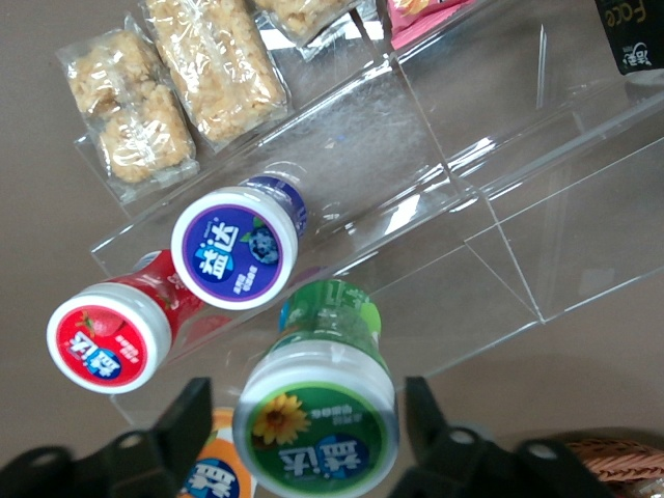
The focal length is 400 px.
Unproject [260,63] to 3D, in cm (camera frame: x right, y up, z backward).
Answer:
(-5.1, 12.6, -26.9)

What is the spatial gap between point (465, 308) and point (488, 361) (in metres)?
0.069

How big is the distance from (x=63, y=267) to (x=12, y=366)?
0.130 metres

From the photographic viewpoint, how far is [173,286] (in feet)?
0.761

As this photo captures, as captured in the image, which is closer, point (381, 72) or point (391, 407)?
point (391, 407)

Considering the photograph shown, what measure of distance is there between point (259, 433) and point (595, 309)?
0.341m

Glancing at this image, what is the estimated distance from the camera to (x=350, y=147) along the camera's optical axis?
1.052 ft

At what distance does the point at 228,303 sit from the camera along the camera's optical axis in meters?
0.184

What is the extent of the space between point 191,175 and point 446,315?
0.778 ft

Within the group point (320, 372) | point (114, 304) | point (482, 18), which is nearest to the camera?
point (320, 372)

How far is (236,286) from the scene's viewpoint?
0.181 metres

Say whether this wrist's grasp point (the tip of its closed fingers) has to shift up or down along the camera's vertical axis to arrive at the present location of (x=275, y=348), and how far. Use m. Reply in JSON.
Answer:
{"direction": "up", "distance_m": 0.018}

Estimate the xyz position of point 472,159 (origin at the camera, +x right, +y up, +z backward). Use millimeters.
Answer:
(109, 73, -321)

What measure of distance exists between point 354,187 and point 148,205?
178mm

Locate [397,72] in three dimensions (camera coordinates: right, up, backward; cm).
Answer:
(4.7, 13.6, -30.4)

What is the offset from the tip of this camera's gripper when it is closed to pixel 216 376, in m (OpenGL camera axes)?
(-0.088, -0.050, -0.169)

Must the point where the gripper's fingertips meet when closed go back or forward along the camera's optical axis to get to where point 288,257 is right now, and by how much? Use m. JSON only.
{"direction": "forward", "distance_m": 0.023}

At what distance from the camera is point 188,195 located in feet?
1.069

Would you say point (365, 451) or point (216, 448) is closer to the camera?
point (365, 451)

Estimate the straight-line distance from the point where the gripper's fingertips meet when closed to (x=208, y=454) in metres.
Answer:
0.078

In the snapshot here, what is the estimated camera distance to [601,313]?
0.355 metres

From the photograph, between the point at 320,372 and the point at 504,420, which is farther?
the point at 504,420

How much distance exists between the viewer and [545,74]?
0.995ft

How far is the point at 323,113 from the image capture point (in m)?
0.313

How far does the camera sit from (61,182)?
1.138ft

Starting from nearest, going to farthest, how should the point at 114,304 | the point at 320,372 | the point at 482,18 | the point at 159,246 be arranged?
the point at 320,372 < the point at 114,304 < the point at 482,18 < the point at 159,246

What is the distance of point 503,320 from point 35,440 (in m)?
0.495
